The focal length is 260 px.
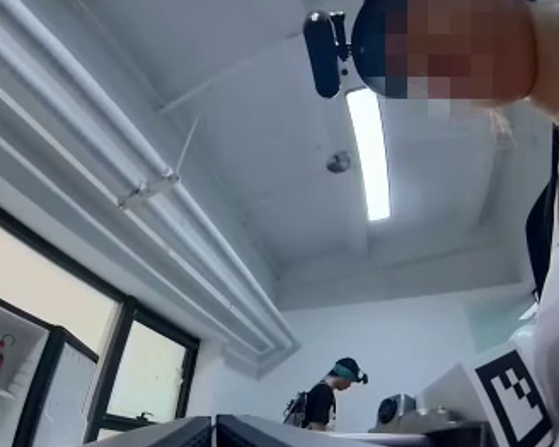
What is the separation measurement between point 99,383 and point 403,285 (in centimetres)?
324.3

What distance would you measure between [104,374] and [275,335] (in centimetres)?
181.9

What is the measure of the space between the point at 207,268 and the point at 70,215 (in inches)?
36.64

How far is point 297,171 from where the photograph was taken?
2.66 m

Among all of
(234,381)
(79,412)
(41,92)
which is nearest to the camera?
(79,412)

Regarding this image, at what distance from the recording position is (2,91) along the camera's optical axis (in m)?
0.69

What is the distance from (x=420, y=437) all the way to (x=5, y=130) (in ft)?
5.32

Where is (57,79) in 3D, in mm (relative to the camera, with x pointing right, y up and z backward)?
(-771, 604, -708)

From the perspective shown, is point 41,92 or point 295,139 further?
point 295,139

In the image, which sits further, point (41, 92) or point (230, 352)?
point (230, 352)

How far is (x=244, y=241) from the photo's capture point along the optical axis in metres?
2.92

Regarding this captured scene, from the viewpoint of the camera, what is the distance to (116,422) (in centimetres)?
107.9

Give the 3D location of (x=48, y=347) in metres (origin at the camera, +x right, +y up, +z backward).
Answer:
(-0.669, -0.345, -0.494)

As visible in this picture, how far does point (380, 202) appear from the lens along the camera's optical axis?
2.28 metres

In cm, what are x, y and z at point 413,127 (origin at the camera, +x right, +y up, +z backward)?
(121.6, 88.2, -233.9)

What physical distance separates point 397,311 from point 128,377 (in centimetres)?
284.0

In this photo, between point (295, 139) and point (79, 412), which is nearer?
point (79, 412)

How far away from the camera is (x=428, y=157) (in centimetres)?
255.9

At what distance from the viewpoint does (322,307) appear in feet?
10.30

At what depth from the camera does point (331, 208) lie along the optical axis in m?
3.02

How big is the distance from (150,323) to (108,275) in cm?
57.3

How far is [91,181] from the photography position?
1125mm

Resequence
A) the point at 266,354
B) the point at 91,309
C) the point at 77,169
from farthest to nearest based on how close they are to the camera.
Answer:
the point at 266,354, the point at 91,309, the point at 77,169
